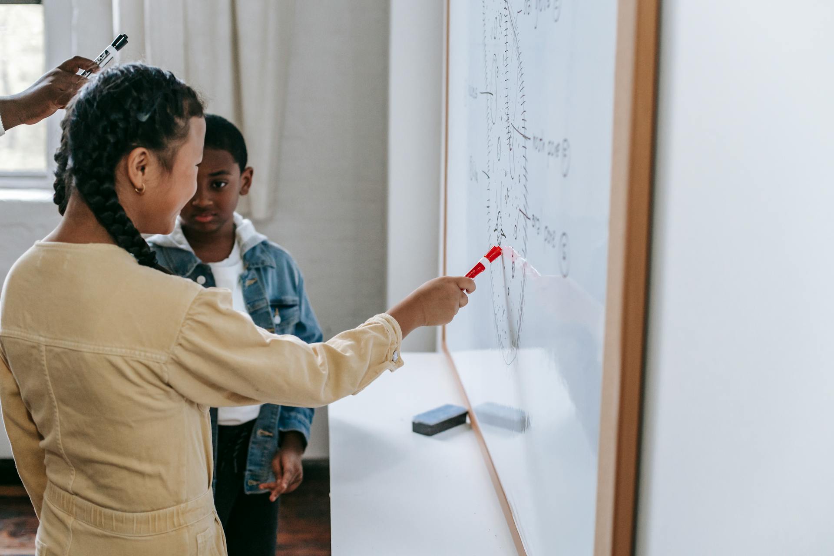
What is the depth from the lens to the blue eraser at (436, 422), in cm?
146.3
